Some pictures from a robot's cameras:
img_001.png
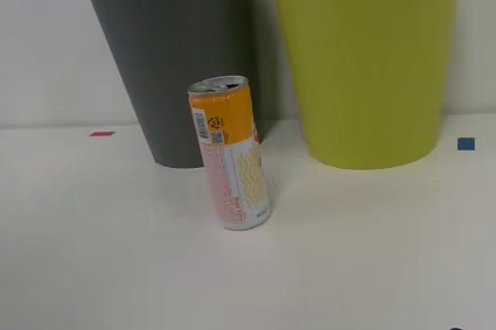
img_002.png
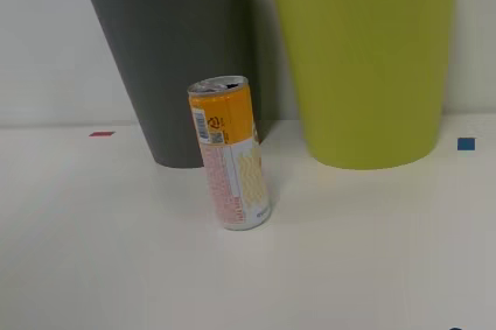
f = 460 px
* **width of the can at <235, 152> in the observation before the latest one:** 0.052 metres
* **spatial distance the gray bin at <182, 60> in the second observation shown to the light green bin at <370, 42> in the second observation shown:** 0.205 metres
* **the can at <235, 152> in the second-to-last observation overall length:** 0.143 metres
